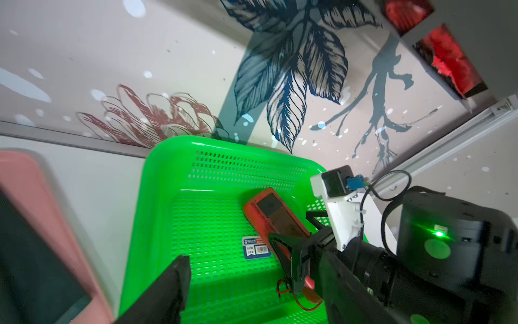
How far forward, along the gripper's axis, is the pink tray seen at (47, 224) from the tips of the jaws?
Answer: 9.4 centimeters
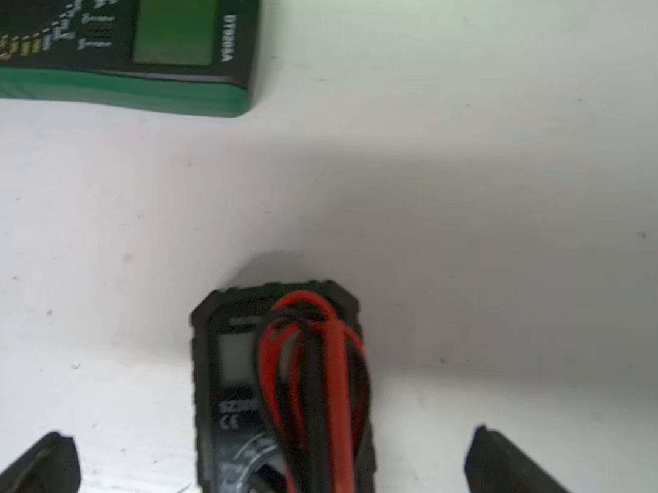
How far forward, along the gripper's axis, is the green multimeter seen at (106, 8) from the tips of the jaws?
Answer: 13.2 centimeters
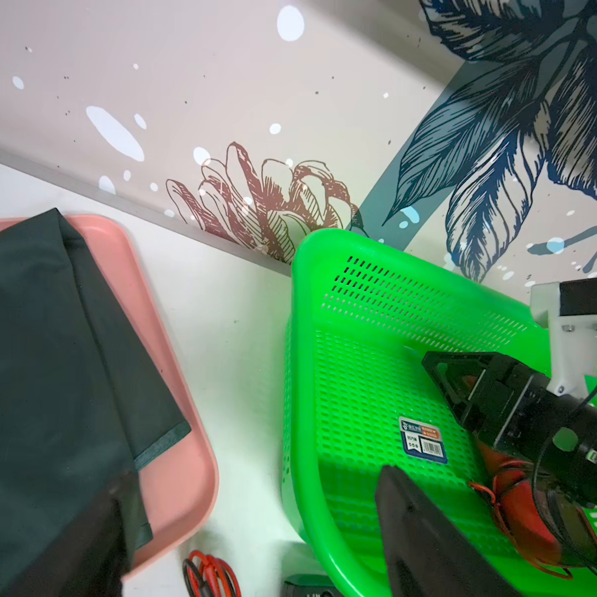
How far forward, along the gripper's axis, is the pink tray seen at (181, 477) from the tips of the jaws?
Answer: 9.4 centimeters
